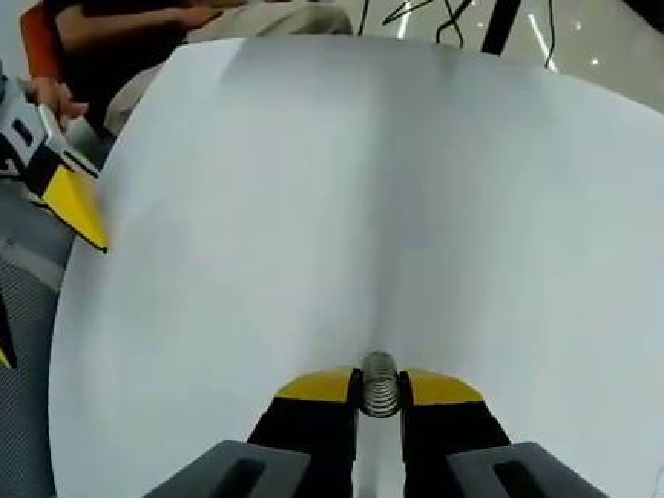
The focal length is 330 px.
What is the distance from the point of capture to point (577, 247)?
20.5 centimetres

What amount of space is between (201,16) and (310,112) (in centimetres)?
56.9

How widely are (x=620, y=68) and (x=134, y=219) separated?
9.224ft

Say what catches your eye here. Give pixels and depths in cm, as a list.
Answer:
- small spring (381, 385): 11.3 cm

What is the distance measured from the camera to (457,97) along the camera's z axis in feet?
0.87

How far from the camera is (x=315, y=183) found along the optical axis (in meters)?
0.24

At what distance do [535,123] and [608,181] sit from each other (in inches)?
3.69

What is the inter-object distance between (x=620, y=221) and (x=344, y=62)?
1.025 ft

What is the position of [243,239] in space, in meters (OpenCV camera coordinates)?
(-0.065, -0.006, 0.230)

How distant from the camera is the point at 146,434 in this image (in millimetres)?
183

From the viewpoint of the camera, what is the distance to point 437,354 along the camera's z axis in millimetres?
191

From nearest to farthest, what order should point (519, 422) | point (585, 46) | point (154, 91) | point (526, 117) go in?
1. point (519, 422)
2. point (526, 117)
3. point (154, 91)
4. point (585, 46)

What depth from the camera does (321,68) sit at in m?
0.29

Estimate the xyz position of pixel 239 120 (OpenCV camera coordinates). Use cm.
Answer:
(-8.6, -11.5, 27.1)

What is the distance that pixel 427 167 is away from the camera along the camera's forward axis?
0.24 m

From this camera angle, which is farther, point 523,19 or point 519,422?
point 523,19

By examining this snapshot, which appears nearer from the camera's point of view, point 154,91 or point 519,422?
point 519,422

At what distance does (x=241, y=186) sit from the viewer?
0.806 feet
